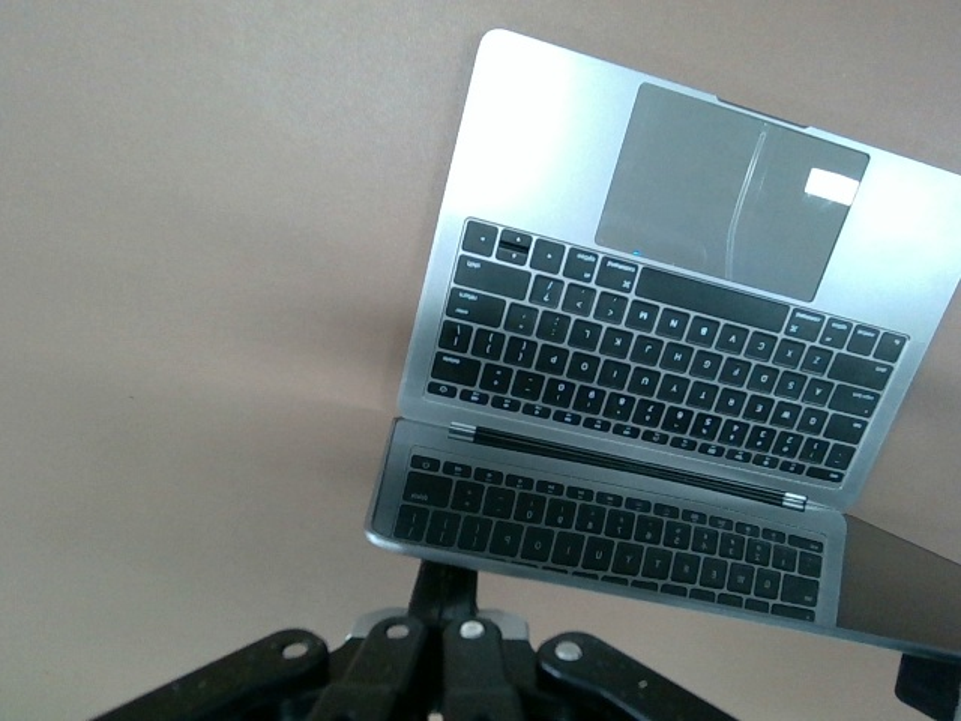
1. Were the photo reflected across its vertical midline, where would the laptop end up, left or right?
Left
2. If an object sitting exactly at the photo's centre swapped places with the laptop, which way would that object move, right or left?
Right
